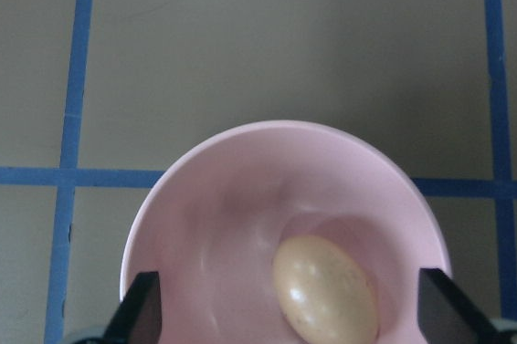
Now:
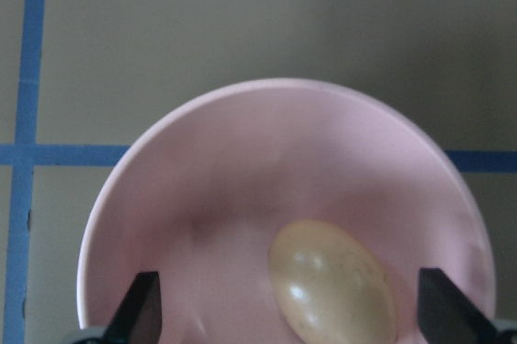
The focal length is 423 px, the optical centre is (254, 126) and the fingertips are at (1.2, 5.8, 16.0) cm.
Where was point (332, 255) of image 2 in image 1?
[324, 264]
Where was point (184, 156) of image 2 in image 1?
[206, 180]
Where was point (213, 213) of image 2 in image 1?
[227, 227]
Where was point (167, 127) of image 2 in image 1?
[193, 157]
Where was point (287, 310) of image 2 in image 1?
[287, 308]
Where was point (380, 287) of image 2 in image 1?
[363, 291]
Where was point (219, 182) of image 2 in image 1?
[233, 202]
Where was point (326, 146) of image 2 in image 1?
[320, 173]
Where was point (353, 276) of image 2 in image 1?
[341, 280]
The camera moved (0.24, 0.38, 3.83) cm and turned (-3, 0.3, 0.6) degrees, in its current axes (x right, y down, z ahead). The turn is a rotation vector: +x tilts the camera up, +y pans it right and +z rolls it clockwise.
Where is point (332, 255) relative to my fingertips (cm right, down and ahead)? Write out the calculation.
Same point in image 1: (324, 264)
Lens distortion: small
Corrected for the turn = (324, 264) rotated by (3, -0.3, -0.6) degrees = (322, 239)
Disparity in y = 239 − 255 = -16 px
Pixels from centre = 239 − 126 = 113 px
Depth = (focal length × move down − pixels from centre × move ahead) ÷ disparity = (423 × 0.38 − 113 × 3.83) ÷ (-16) = (160.74 − 432.79) ÷ (-16) = -272.05 ÷ (-16) = 17.0 cm
Right of the camera = (x − centre x) × depth ÷ focal length = (332 − 254) × 17.0 ÷ 423 = 3.1 cm
Down from the camera = (y − centre y) × depth ÷ focal length = (255 − 126) × 17.0 ÷ 423 = 5.2 cm
From the fingertips = (right, down, depth) − fingertips = (3.1, 5.2, 17.0) − (1.2, 5.8, 16.0) = (1.9, -0.6, 1.0) cm
Would the fingertips close on that exact spot? maybe
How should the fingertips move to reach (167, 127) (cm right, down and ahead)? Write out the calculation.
Same point in image 1: (193, 157)
Lens distortion: small
Corrected for the turn = (193, 157) rotated by (3, -0.3, -0.6) degrees = (191, 135)
Disparity in x = 191 − 167 = 24 px
Pixels from centre = 191 − 254 = -63 px
Depth = (focal length × move right − pixels from centre × move ahead) ÷ disparity = (423 × 0.24 − (-63) × 3.83) ÷ 24 = (101.52 − (-241.29)) ÷ 24 = 342.81 ÷ 24 = 14.3 cm
Right of the camera = (x − centre x) × depth ÷ focal length = (167 − 254) × 14.3 ÷ 423 = -2.9 cm
Down from the camera = (y − centre y) × depth ÷ focal length = (127 − 126) × 14.3 ÷ 423 = 0.0 cm
From the fingertips = (right, down, depth) − fingertips = (-2.9, 0.0, 14.3) − (1.2, 5.8, 16.0) = (-4.1, -5.8, -1.7) cm
Would the fingertips close on that exact spot? no
